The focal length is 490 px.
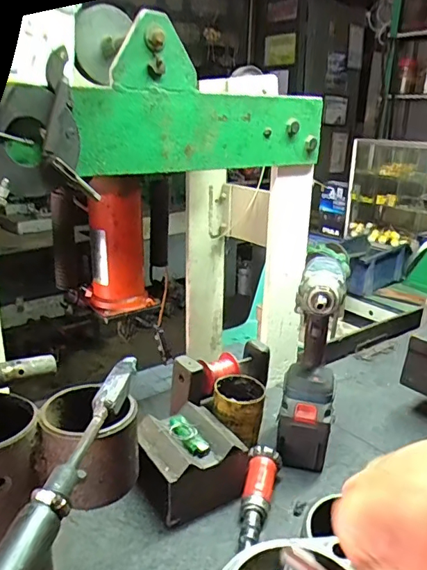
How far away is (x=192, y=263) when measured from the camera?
1290mm

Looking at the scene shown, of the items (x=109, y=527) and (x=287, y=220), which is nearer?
(x=109, y=527)

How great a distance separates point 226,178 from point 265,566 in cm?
99.6

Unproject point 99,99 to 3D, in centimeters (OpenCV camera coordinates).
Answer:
(-15.9, -25.8, 68.4)

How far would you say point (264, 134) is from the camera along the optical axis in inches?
35.22

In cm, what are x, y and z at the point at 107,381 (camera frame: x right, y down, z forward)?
(-9.9, 9.1, 45.6)

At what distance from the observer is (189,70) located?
75.4 centimetres

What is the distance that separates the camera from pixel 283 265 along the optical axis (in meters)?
1.09

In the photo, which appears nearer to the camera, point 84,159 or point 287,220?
point 84,159

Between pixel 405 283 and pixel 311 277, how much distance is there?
3.991 ft

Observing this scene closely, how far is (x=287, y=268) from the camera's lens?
109.6 cm

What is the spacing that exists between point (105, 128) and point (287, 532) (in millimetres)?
600

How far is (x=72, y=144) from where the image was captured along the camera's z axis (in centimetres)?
66.7

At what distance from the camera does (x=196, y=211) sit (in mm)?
1249

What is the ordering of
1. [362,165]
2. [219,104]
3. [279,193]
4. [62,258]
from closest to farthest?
[219,104]
[62,258]
[279,193]
[362,165]

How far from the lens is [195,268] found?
129.8cm

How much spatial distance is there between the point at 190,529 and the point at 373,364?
0.62 meters

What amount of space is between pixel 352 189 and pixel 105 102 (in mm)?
1595

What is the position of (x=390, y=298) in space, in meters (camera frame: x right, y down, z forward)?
(0.589, 0.045, 1.622)

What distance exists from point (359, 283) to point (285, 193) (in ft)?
2.49

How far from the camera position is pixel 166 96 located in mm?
747

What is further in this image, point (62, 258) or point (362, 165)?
point (362, 165)

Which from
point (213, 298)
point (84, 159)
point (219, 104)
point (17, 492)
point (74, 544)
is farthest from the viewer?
point (213, 298)
